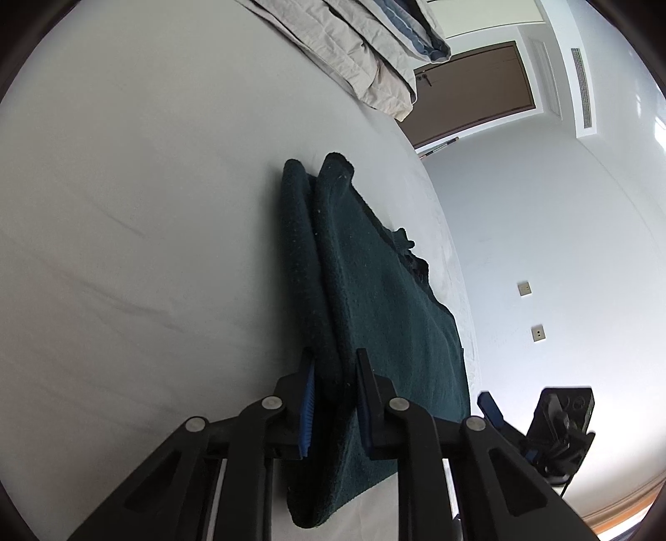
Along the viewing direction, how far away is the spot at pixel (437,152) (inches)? around 102.4 inches
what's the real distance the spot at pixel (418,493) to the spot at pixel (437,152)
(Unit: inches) around 130.2 inches
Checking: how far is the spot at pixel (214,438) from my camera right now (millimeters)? around 63 millimeters
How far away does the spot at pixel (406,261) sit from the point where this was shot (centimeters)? around 35.6 centimeters
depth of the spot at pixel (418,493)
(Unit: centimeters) around 4.2 centimeters
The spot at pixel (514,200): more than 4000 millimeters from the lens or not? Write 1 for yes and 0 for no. 0
